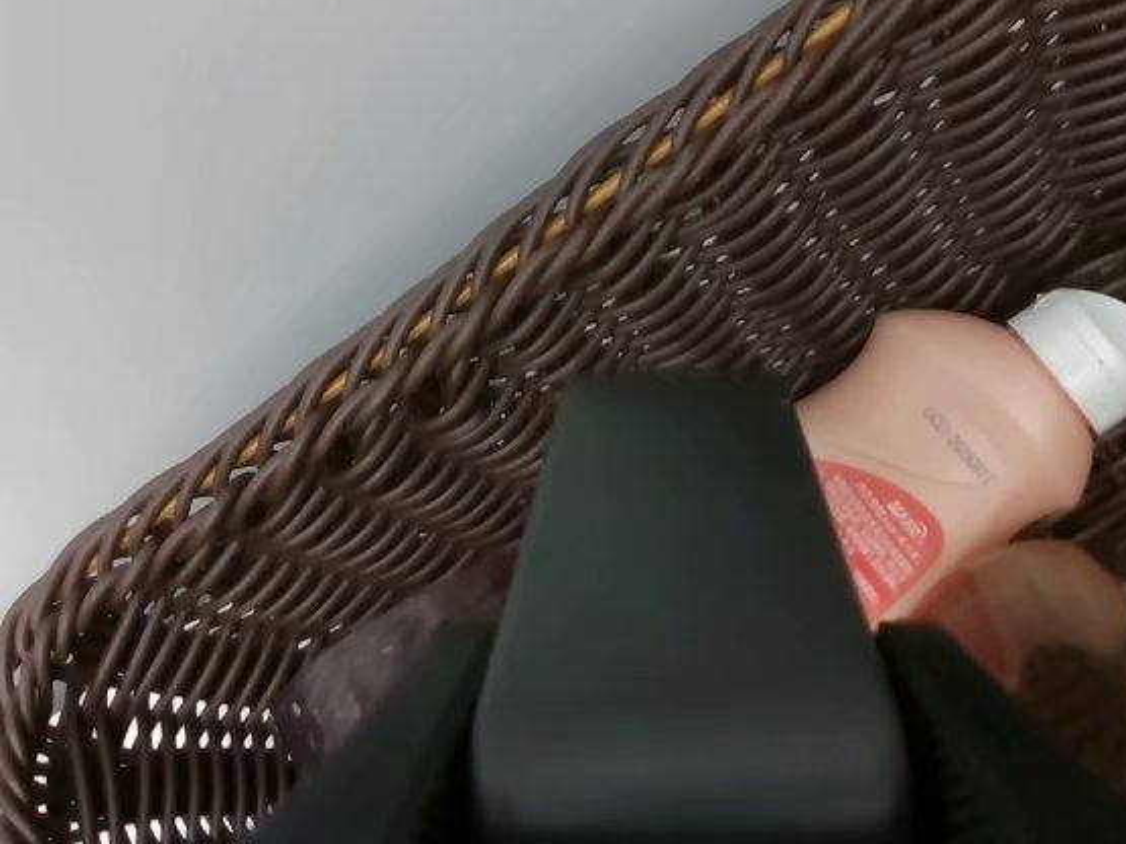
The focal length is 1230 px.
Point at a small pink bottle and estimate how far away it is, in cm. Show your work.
Location: (954, 437)
Edge pixels: (912, 311), (1043, 514)
Span in the image = sqrt((1043 - 912)^2 + (514 - 311)^2) = 242 px
Physical span ≈ 4.6 cm
Depth = focal length * physical span / span in the image = 1230 * 4.6 / 242 = 23.4 cm
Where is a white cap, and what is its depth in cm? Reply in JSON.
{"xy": [1098, 345], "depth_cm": 23.3}
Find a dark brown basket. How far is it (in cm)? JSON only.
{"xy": [1035, 92], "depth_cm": 22.6}
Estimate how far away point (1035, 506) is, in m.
0.23
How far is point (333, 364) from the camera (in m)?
0.23
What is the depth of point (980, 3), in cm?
20.5
